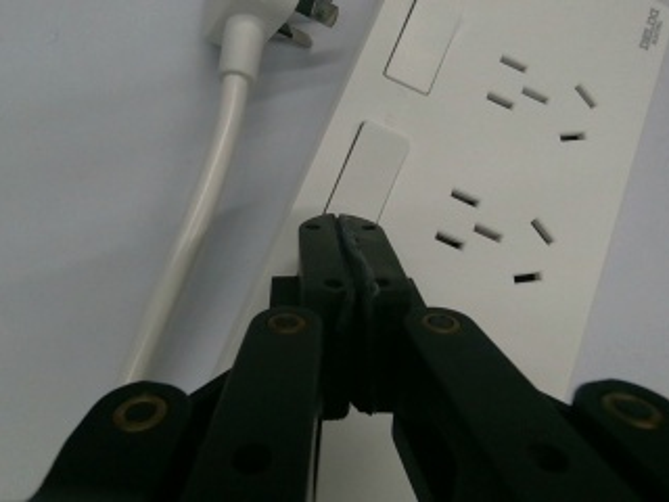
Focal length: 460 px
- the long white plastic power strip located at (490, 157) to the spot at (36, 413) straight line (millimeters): 143
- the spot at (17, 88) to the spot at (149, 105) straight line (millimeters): 39
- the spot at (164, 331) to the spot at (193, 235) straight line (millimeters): 25
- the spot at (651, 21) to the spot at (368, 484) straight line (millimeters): 157
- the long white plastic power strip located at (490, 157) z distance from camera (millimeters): 127
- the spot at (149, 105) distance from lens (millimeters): 137
